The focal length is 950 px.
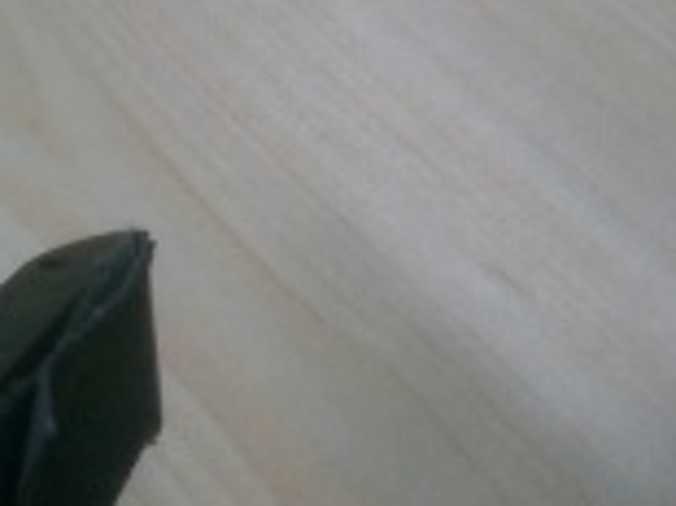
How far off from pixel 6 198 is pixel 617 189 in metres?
0.09

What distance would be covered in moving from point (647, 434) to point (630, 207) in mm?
32

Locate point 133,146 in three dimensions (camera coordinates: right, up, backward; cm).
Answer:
(-3.0, 1.6, -14.5)

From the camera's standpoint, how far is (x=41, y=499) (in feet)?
0.24

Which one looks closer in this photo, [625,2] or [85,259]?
[85,259]

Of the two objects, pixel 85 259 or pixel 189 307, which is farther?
pixel 189 307

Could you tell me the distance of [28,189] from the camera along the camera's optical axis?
0.14 metres

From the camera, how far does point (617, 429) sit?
0.12 metres

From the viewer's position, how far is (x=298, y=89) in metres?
0.14

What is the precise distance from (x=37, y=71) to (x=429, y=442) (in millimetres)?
85

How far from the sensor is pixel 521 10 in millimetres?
144

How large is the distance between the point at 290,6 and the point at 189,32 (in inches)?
0.64

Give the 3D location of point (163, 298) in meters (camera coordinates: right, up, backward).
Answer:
(-0.024, -0.006, -0.135)

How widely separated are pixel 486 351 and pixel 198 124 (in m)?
0.06

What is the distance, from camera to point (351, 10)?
0.15 meters

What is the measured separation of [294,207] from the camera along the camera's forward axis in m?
0.14

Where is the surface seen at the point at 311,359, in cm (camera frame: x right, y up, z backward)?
(-0.3, -1.4, -12.8)

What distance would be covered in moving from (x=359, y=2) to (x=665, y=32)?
0.156 ft

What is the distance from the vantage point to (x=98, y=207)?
14.2cm

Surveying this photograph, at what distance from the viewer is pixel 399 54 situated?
0.473ft
